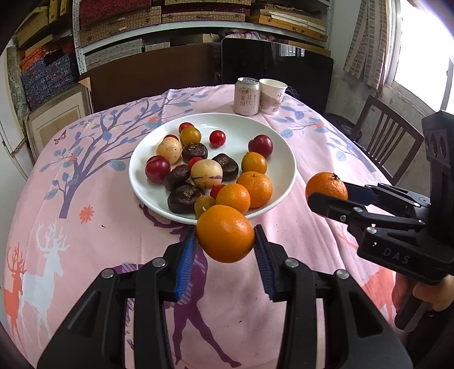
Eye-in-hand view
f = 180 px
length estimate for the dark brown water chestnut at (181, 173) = 4.1 centimetres.
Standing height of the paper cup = 7.8 centimetres.
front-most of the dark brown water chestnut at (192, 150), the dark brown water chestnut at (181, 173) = The dark brown water chestnut at (181, 173).
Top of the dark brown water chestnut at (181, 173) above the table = 4.2 centimetres.
